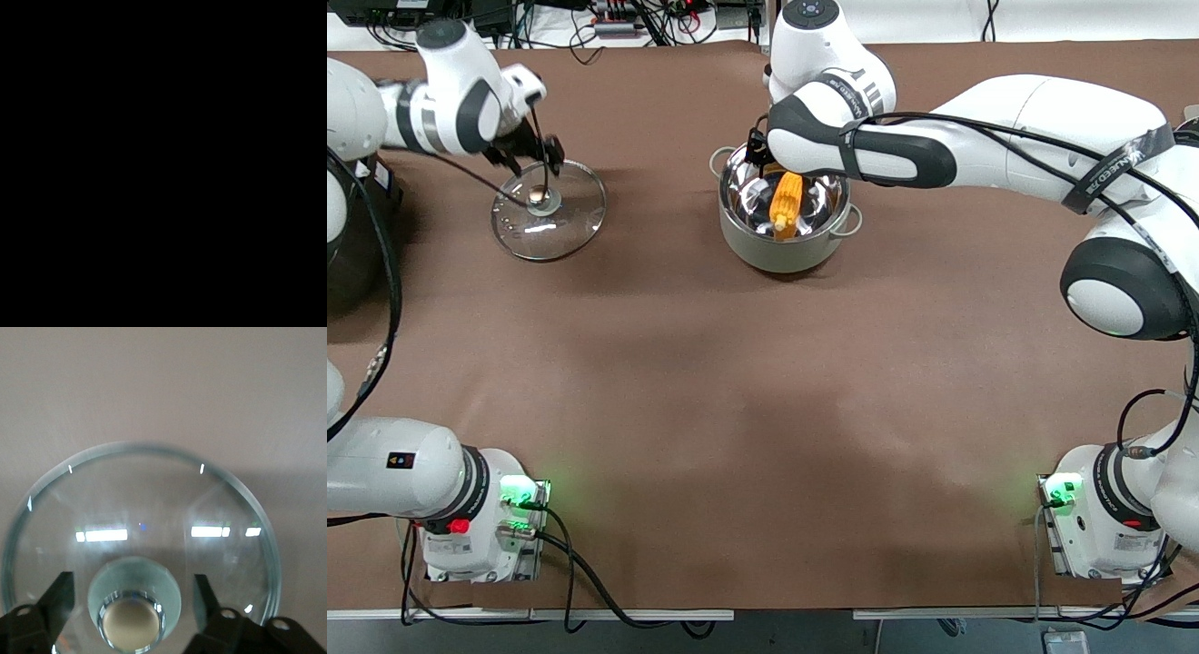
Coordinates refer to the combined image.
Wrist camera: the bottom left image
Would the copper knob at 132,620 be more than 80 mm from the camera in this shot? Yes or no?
yes
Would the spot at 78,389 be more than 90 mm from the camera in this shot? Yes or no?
yes
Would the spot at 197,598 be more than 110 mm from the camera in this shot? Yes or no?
yes
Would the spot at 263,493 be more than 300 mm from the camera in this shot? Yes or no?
no
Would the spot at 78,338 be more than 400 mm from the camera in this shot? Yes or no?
no
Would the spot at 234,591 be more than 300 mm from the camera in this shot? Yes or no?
no
